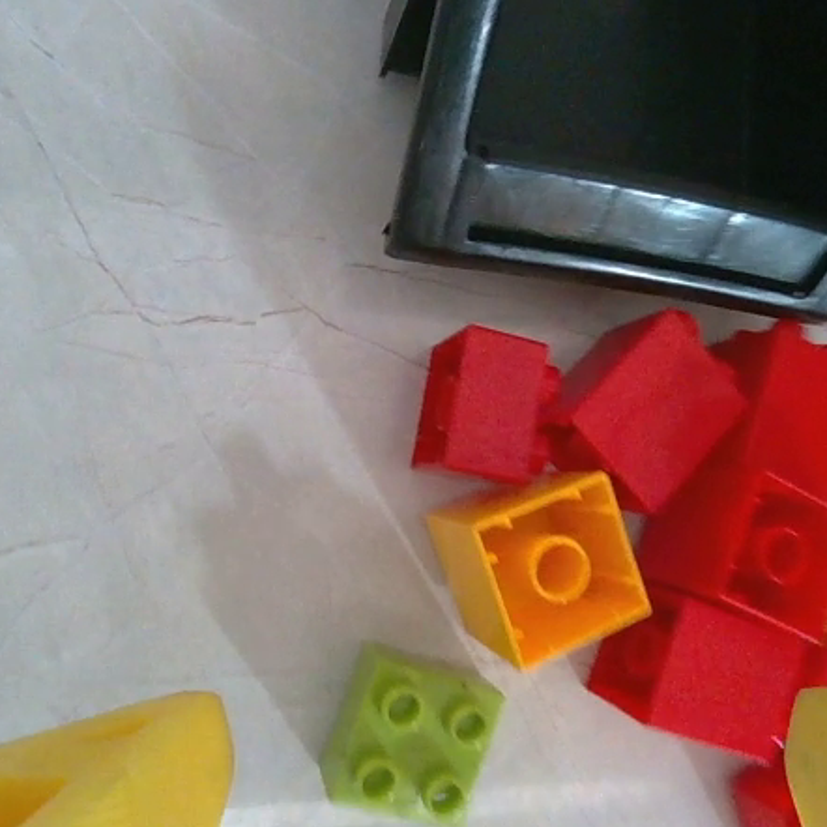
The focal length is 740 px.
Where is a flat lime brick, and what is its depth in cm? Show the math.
Location: (408, 732)
Opposite edges: (340, 714), (483, 764)
Size in pixels = sqrt((483 - 340)^2 + (764 - 714)^2) = 151 px
Actual size: about 3.4 cm
Distance = focal length * actual size / size in pixels = 740 * 3.4 / 151 = 16.7 cm
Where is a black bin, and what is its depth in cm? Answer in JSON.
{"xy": [719, 131], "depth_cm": 21.2}
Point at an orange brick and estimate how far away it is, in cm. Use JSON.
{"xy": [541, 560], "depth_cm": 15.7}
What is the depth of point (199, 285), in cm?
16.7
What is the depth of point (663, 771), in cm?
20.5
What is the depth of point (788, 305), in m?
0.183
